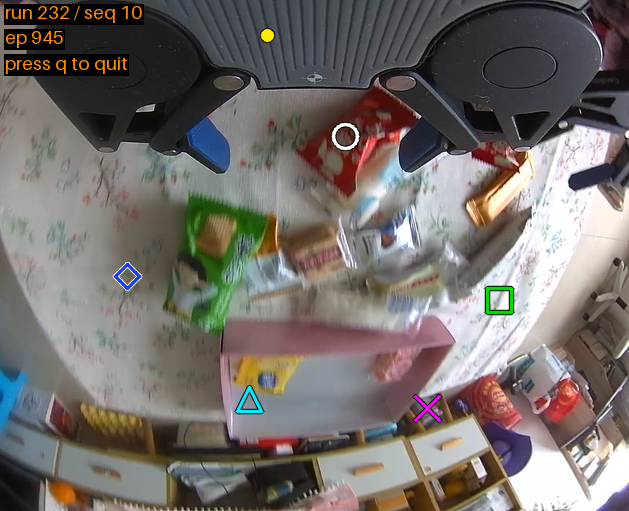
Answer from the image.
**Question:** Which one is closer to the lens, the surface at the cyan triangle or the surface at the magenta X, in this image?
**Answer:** It looks like the surface at the cyan triangle is nearer.

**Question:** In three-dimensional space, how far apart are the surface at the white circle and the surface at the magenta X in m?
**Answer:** They're about 1.38m apart.

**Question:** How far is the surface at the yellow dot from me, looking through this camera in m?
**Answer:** I'd estimate 0.04m.

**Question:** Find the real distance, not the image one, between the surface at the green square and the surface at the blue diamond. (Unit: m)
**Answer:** Best guess: 0.45m.

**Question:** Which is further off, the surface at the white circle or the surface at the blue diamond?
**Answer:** My answer is the surface at the blue diamond.

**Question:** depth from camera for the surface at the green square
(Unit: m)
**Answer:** I'd estimate 0.35m.

